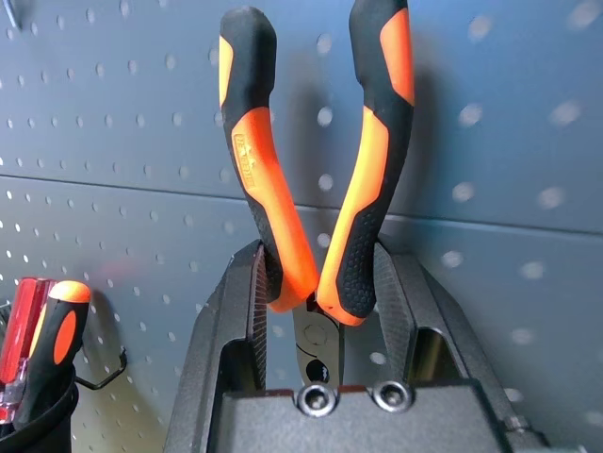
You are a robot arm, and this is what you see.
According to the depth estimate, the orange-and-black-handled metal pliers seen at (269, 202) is 0.113 m from the camera.
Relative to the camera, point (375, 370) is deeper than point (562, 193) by 0.045 m.
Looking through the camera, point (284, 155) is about 0.157 m away.
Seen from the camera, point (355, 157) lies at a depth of 0.141 m.
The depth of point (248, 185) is 0.113 m.
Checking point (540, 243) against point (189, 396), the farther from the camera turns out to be point (540, 243).
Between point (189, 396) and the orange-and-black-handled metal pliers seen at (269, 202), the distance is 0.060 m.
